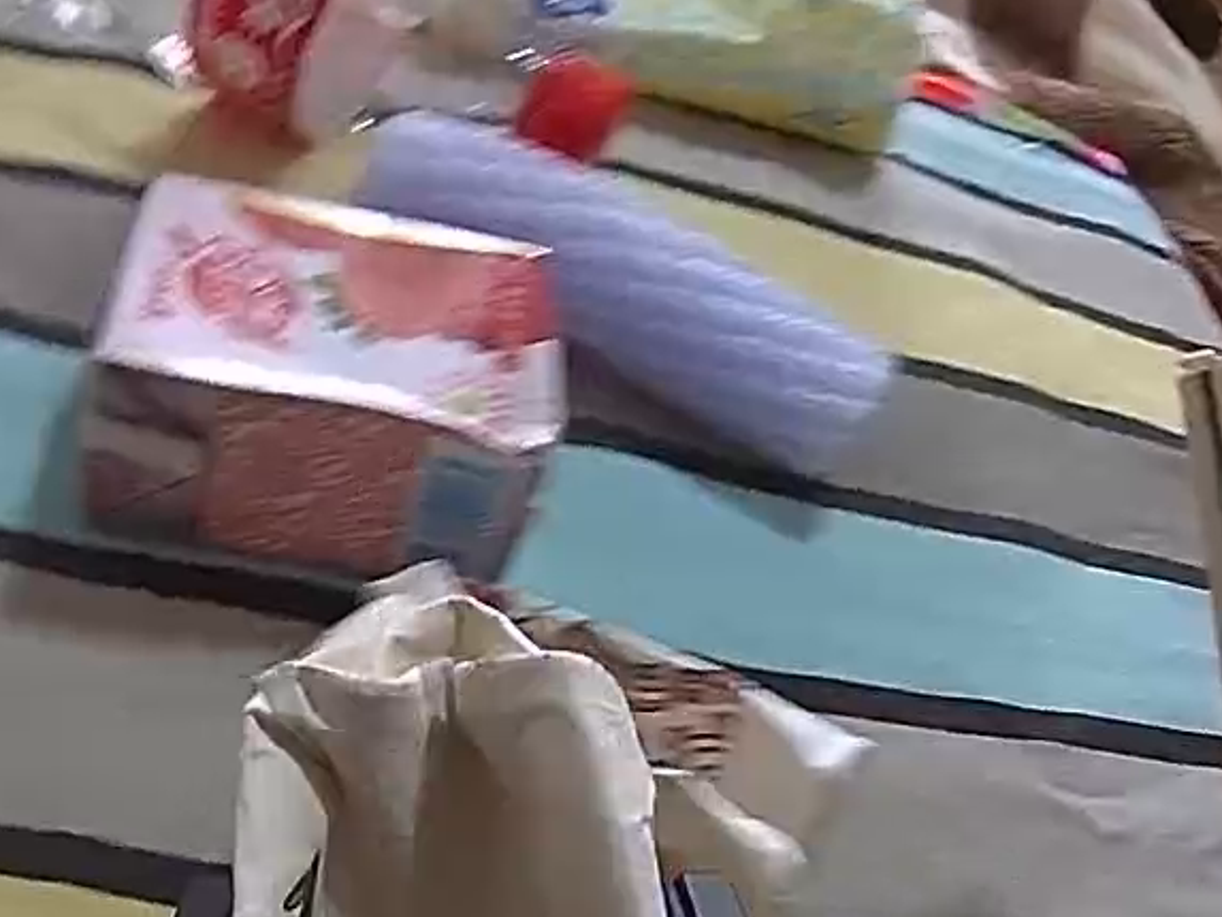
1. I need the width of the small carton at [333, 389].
roughly 7.1 cm
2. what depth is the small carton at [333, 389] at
roughly 19.2 cm
